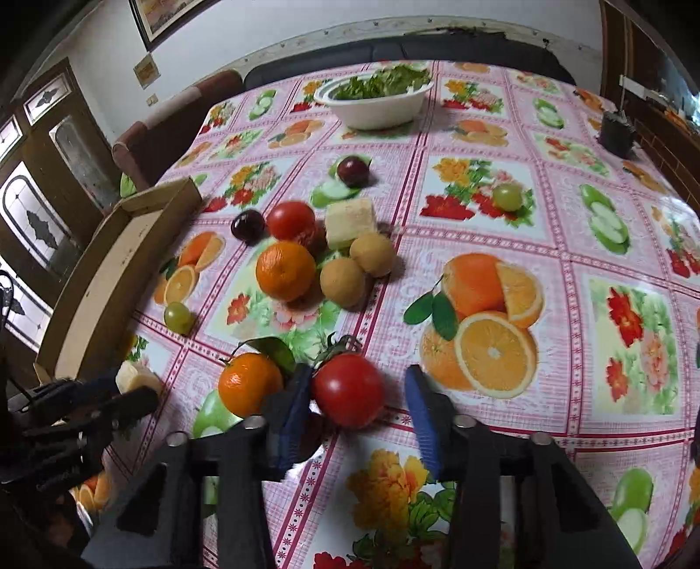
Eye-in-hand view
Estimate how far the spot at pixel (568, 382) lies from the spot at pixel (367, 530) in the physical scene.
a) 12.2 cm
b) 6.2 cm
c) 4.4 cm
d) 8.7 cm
a

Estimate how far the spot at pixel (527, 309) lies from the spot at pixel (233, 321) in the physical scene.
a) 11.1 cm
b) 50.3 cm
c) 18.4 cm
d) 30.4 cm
c

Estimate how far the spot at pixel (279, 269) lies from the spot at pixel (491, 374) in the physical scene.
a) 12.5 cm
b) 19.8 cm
a

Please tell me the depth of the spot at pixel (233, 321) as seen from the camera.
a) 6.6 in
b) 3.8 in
a

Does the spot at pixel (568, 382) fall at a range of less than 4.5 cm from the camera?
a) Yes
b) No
b

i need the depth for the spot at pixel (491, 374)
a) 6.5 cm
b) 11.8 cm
b

